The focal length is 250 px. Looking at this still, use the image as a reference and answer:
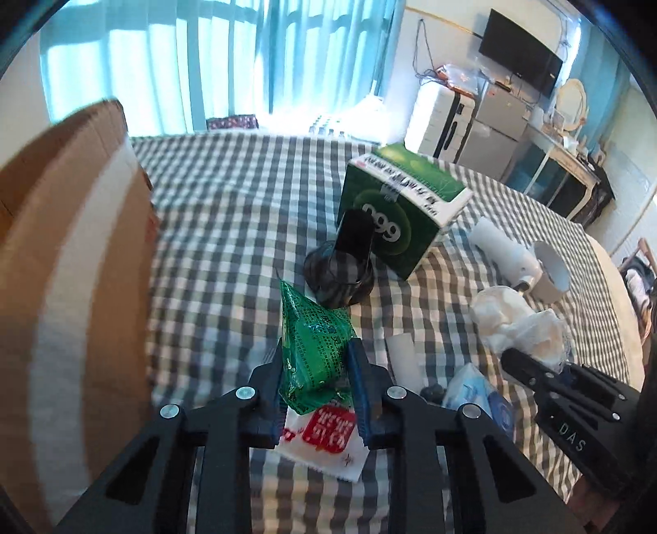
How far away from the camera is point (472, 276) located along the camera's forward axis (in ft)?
0.744

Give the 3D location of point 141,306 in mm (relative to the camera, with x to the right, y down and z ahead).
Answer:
(-133, 19, 155)

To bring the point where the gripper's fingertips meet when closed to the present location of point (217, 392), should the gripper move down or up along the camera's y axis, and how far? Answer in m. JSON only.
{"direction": "down", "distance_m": 0.041}

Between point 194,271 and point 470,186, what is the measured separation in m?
0.370

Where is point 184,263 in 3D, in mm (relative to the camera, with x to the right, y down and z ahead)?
(-118, -15, 200)

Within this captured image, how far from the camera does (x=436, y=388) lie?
15.9 cm

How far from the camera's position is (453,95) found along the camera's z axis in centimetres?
98.6

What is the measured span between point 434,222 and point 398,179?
0.044 m

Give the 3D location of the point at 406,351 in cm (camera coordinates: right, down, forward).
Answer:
(6.6, 5.3, 17.9)

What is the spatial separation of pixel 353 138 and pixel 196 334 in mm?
1402

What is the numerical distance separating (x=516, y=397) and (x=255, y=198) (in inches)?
12.77

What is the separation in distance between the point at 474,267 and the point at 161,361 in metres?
0.304

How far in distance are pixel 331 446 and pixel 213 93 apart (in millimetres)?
1616

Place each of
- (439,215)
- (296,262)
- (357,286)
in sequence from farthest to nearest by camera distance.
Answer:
1. (296,262)
2. (357,286)
3. (439,215)

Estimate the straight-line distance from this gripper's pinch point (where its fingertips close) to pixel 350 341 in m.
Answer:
0.023

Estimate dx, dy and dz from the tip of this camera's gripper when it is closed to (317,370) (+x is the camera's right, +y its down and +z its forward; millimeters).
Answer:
(0, 3, -27)

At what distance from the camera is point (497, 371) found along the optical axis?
17.6 cm

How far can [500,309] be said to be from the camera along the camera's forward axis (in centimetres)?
14.9

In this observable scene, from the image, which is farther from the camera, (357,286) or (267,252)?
(267,252)

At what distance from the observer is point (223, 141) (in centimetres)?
29.4

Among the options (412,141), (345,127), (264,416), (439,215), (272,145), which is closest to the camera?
(264,416)

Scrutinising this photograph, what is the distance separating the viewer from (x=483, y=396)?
13.8 centimetres

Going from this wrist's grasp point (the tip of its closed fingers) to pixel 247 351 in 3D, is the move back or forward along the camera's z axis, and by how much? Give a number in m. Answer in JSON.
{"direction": "forward", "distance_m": 0.040}

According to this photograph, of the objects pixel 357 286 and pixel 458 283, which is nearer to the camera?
pixel 357 286

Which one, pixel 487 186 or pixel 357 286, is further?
pixel 487 186

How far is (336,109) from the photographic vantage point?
5.222 ft

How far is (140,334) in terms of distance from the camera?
14.6 centimetres
